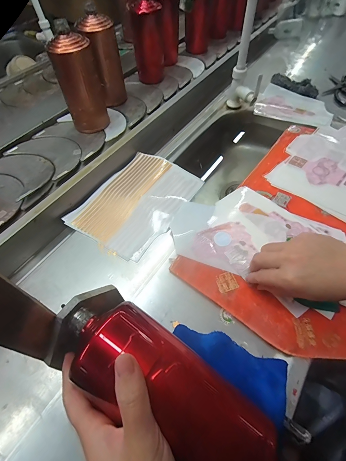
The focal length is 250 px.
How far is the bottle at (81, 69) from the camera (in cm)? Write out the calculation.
Edge pixels: (58, 19), (99, 132)
Real size ≈ 26.2 cm
Size in the image = √((99 - 58)² + (132 - 19)²) = 120 px
Distance = focal length × real size / size in the image = 250 × 26.2 / 120 = 54.6 cm
